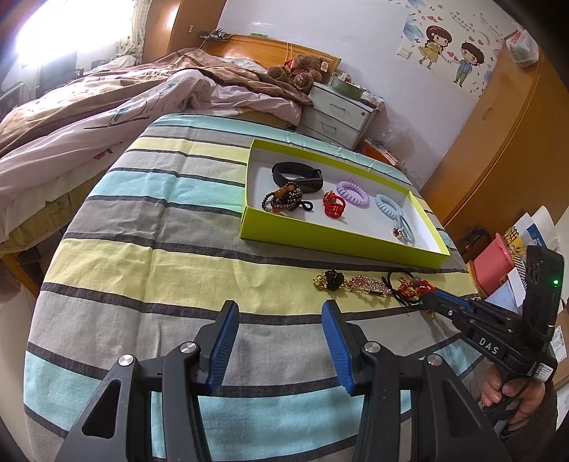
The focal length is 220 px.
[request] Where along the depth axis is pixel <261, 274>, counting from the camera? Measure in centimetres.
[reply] Roughly 17.0 cm.
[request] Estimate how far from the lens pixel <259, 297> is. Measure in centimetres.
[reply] Roughly 15.7 cm from the viewpoint.
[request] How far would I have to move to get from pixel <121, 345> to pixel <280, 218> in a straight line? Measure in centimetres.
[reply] That's roughly 14.7 cm.
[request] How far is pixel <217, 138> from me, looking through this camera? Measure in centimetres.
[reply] Approximately 29.5 cm.
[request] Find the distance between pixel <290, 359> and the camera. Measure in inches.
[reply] Around 5.2 in.
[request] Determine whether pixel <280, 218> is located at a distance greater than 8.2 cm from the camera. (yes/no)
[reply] yes
